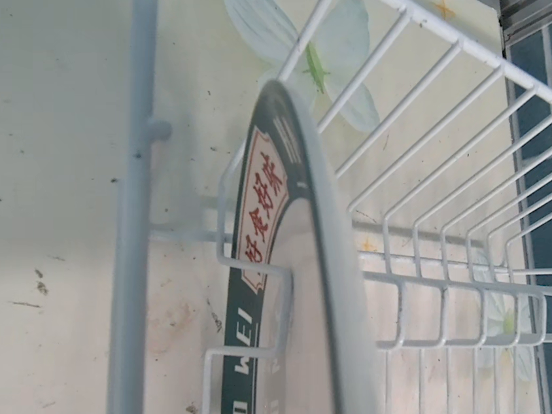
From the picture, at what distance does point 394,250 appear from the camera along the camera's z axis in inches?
10.97

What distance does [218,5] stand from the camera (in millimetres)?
243

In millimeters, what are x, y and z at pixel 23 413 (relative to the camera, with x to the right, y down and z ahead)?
(-91, 72, 167)

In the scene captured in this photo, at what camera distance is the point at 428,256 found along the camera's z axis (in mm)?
296

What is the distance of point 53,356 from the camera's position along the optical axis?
0.576 ft

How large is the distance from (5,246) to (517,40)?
478 mm

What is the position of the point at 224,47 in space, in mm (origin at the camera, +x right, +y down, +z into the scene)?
(-24, -72, 240)

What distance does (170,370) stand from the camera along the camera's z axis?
19.4 centimetres

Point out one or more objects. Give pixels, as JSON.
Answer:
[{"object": "side wire", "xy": [121, 337]}]

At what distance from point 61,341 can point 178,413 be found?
0.055 metres

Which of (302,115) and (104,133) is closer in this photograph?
(302,115)

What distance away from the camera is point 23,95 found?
0.624 feet

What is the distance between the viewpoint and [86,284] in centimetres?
18.6

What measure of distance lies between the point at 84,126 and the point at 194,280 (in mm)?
74

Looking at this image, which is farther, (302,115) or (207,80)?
(207,80)

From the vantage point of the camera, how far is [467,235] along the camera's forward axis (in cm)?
31.6

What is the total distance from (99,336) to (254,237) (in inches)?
3.32
